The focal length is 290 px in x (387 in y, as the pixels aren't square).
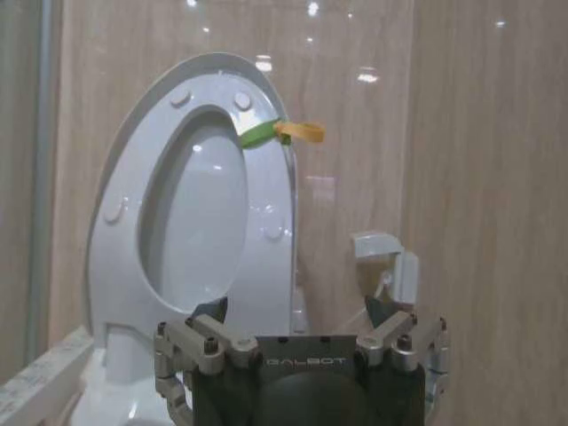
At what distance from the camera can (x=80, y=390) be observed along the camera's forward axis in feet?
1.673

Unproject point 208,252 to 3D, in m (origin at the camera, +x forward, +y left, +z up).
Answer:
(0.574, 0.157, -0.054)

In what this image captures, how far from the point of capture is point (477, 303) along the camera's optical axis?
0.452 m

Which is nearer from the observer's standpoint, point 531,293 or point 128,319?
point 531,293

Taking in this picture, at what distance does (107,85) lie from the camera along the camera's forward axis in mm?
906

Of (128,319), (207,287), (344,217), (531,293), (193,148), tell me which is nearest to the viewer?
(531,293)

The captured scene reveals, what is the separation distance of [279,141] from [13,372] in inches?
38.92

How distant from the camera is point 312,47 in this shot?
869 millimetres

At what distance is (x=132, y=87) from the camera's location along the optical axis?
902mm

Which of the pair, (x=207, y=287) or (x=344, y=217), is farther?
(x=344, y=217)

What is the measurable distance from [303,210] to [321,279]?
0.542 ft

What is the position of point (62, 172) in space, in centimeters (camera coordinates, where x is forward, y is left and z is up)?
(90.4, 71.5, 10.4)

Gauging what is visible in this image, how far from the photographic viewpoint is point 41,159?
0.900 meters

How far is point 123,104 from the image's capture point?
0.903 meters

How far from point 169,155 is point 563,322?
25.11 inches

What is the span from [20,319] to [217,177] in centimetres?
79.6

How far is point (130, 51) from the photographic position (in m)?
0.899

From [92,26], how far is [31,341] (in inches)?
30.15

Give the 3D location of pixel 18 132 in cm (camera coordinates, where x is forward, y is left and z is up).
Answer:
(83.0, 78.7, 18.3)

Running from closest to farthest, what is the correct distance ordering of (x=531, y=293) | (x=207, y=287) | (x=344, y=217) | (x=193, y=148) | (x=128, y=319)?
(x=531, y=293) → (x=128, y=319) → (x=207, y=287) → (x=193, y=148) → (x=344, y=217)

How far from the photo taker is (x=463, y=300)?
49.0 centimetres

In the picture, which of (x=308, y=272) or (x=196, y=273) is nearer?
(x=196, y=273)

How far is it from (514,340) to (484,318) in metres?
0.063
